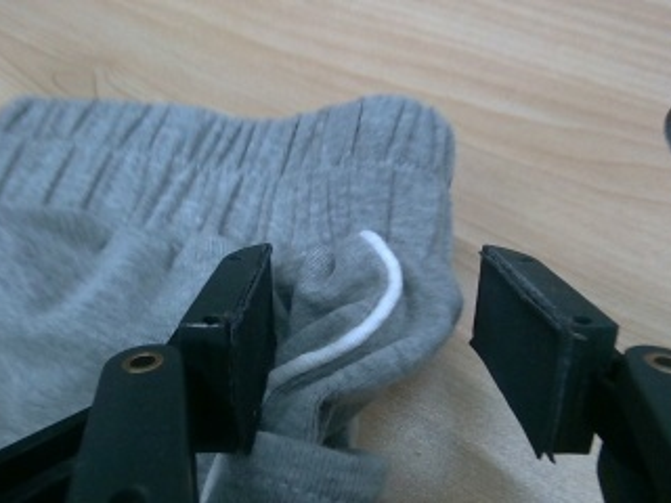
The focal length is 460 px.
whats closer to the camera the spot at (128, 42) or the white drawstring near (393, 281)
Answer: the white drawstring near (393, 281)
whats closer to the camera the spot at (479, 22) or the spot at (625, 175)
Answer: the spot at (625, 175)
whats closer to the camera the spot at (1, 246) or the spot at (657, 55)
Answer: the spot at (1, 246)
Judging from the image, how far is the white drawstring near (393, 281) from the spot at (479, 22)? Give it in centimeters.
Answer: about 17 cm
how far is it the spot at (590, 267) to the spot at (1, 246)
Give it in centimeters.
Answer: about 16 cm
